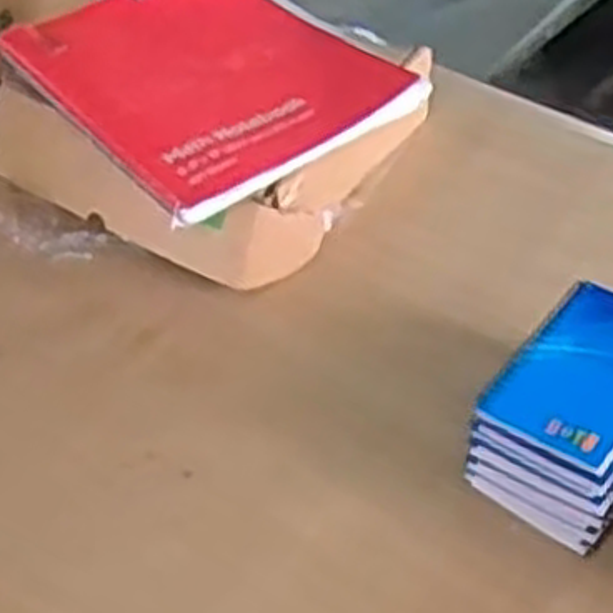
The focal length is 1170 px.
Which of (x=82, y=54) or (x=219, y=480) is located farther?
(x=82, y=54)

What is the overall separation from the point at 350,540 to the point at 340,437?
0.079 m

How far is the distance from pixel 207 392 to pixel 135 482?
87mm

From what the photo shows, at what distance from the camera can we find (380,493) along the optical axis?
729 mm

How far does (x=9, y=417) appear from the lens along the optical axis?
0.779 metres

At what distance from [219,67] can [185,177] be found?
0.480 ft

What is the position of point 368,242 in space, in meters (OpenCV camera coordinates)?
(0.045, -0.046, 0.845)

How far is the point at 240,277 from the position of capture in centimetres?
85.5

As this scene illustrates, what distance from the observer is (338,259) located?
33.55 inches

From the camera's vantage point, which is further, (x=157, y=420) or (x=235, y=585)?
(x=157, y=420)

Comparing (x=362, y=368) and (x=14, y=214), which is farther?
(x=14, y=214)

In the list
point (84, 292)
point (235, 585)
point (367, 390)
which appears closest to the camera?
point (235, 585)

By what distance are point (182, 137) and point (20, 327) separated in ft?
0.604

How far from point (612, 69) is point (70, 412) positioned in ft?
6.736

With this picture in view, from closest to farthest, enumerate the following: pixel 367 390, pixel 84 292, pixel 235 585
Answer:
pixel 235 585 < pixel 367 390 < pixel 84 292

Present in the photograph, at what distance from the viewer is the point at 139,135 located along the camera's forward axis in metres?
0.865

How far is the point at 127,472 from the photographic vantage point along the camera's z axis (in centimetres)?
74.7

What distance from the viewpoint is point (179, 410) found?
0.793m

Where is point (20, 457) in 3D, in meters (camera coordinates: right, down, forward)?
(-0.182, 0.096, 0.749)

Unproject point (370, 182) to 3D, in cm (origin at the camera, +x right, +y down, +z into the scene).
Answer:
(5.2, -10.0, 94.5)

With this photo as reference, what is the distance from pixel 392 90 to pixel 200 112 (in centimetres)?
14.7

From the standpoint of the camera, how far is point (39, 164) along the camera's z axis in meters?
0.934

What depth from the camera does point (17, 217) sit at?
0.933 metres
